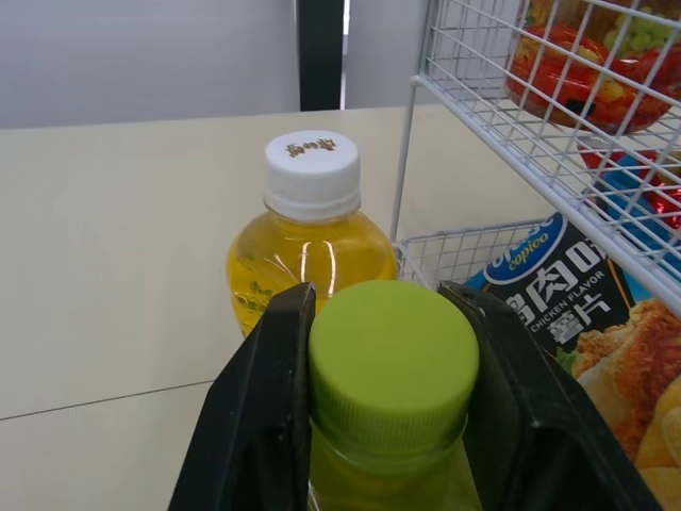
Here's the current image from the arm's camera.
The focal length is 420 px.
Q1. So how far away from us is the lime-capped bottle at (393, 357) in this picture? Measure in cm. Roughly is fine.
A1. Around 7 cm.

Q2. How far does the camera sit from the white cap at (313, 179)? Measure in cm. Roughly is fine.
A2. Around 12 cm.

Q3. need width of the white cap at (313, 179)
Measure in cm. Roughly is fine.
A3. Around 3 cm.

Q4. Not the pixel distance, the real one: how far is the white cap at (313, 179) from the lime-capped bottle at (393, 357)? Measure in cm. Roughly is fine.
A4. Around 6 cm.

